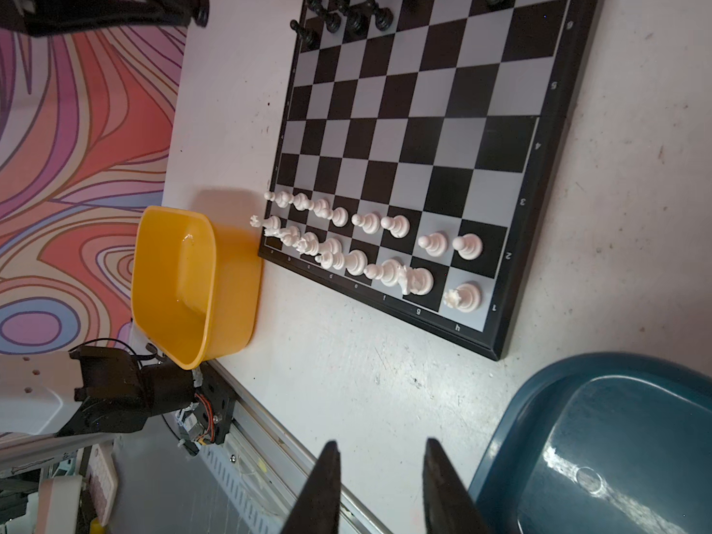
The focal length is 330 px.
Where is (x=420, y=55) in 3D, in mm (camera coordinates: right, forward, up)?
(51, 249, 152)

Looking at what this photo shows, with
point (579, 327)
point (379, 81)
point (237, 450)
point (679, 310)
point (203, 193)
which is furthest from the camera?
point (203, 193)

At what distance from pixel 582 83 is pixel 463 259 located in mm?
121

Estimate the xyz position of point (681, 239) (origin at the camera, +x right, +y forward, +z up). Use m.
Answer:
(0.168, 0.156, 0.013)

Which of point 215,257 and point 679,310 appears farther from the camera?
point 215,257

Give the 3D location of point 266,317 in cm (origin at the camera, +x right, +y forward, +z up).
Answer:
(-10.5, 39.3, -5.6)

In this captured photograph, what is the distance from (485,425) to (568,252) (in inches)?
4.75

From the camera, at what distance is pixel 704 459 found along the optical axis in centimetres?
14.3

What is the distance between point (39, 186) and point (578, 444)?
780 mm

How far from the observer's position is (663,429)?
153 mm

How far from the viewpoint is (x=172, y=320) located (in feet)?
1.631

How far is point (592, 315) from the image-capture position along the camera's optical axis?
18.0 centimetres

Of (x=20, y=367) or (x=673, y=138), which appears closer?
(x=673, y=138)

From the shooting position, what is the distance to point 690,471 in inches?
5.75

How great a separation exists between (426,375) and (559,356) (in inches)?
3.73

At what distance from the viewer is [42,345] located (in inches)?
24.44

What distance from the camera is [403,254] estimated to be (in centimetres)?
24.9

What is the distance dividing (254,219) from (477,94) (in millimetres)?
232

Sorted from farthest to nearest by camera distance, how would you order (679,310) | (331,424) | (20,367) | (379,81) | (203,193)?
(203,193) → (20,367) → (331,424) → (379,81) → (679,310)

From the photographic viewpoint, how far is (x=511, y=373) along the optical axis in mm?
206

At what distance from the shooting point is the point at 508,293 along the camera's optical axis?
0.642 ft

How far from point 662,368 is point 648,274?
0.074 metres

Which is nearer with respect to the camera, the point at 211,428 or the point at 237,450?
the point at 237,450
